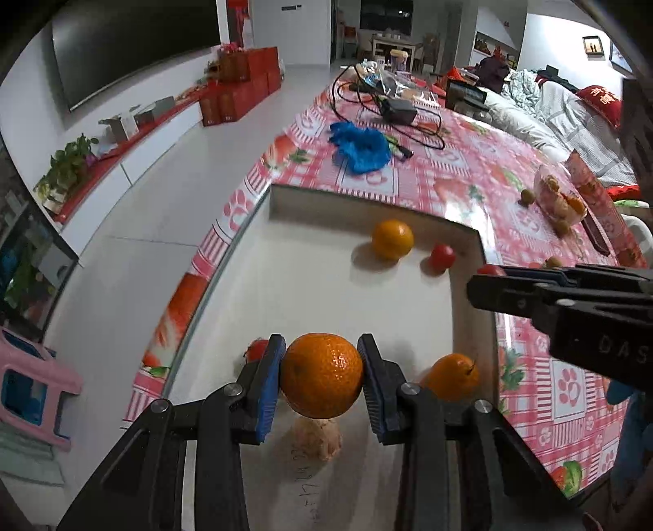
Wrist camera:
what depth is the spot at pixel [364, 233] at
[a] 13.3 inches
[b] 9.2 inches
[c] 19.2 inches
[b] 9.2 inches
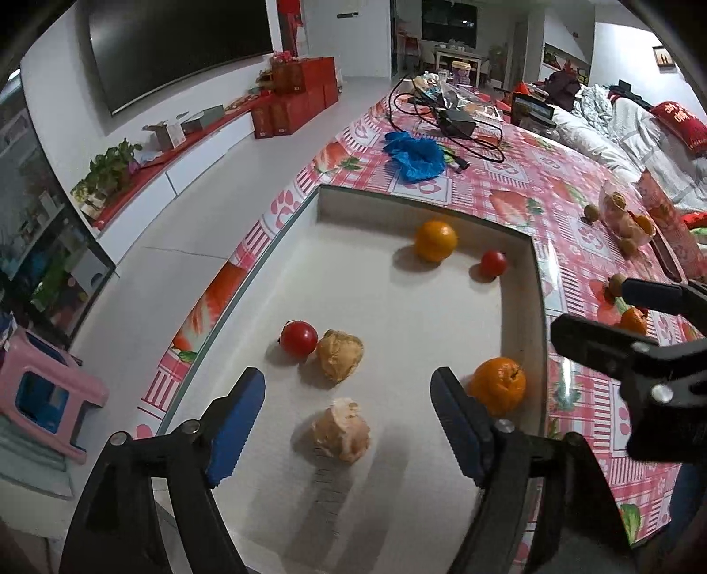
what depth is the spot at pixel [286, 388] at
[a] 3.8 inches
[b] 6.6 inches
[b] 6.6 inches
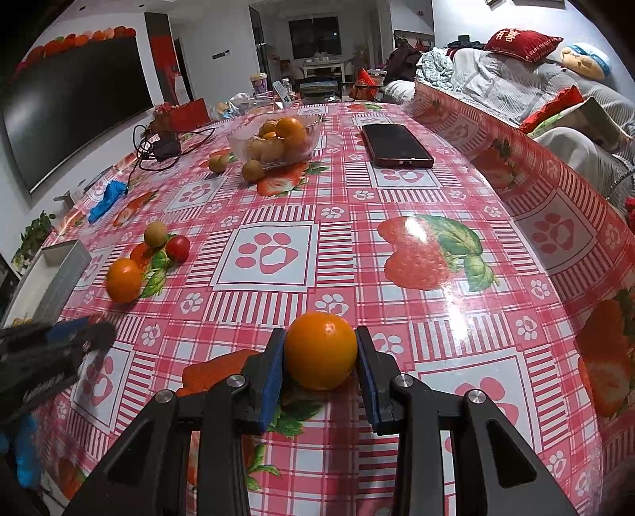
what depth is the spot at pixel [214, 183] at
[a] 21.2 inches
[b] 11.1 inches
[b] 11.1 inches
